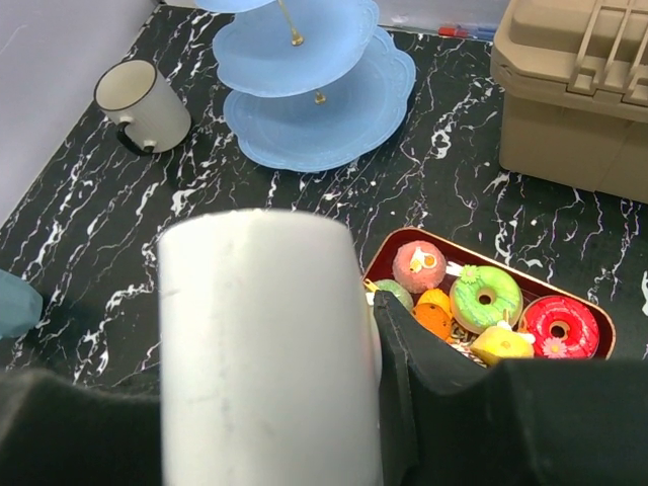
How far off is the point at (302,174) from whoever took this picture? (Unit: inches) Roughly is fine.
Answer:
Roughly 22 in from the viewpoint.
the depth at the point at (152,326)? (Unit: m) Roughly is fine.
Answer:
Around 0.53 m.
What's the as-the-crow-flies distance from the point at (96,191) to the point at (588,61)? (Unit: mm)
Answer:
It comes to 619 mm.
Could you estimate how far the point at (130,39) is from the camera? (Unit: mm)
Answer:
Roughly 822 mm from the viewpoint.
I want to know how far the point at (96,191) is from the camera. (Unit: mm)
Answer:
Depth: 644 mm.
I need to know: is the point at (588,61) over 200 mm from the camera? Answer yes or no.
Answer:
yes
